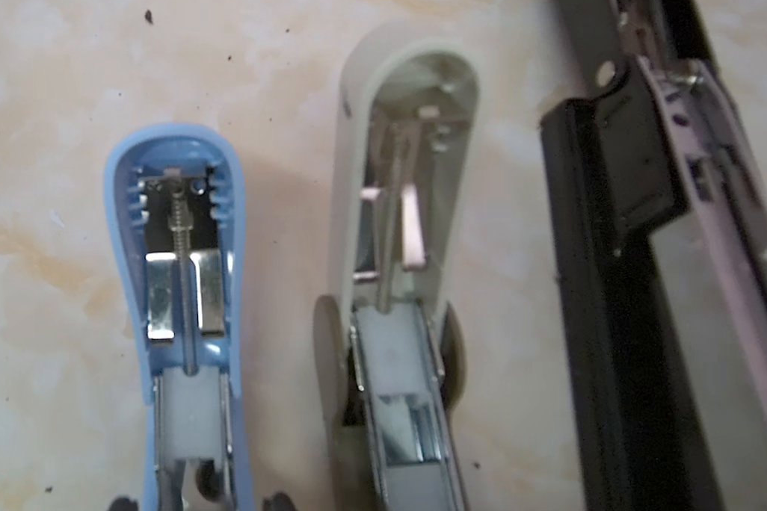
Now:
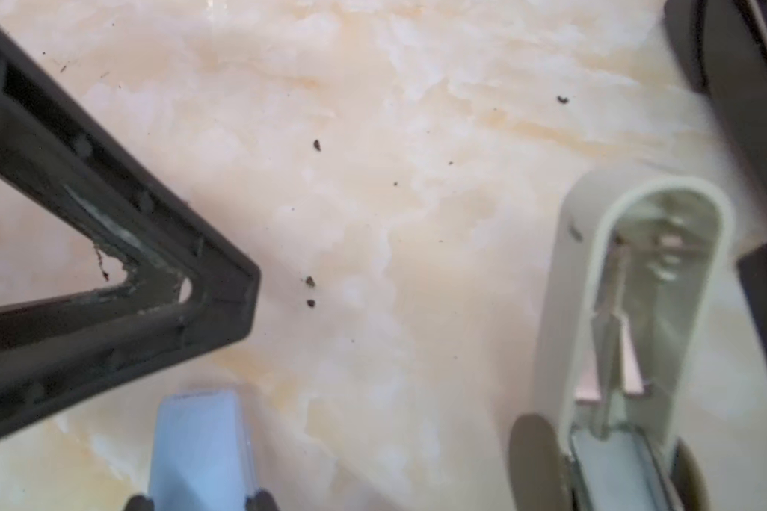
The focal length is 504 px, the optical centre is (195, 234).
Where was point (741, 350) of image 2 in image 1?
[530, 206]
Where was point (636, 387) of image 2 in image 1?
[419, 259]
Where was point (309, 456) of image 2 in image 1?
[125, 358]
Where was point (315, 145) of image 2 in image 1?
[147, 16]
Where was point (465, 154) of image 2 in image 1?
[303, 19]
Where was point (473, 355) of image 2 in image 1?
[292, 237]
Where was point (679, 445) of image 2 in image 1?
[447, 312]
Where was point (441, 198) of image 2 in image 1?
[275, 71]
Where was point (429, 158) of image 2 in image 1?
[266, 25]
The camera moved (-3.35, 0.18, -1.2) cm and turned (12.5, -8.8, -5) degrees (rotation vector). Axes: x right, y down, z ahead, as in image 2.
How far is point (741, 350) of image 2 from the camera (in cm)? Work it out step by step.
In image 1: (530, 206)
Lens distortion: small, but non-square pixels can throw off triangulation
Depth by eye ≈ 13.7 cm
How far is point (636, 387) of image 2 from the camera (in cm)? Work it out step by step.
In image 1: (419, 259)
Lens distortion: small, but non-square pixels can throw off triangulation
Depth by eye ≈ 10.5 cm
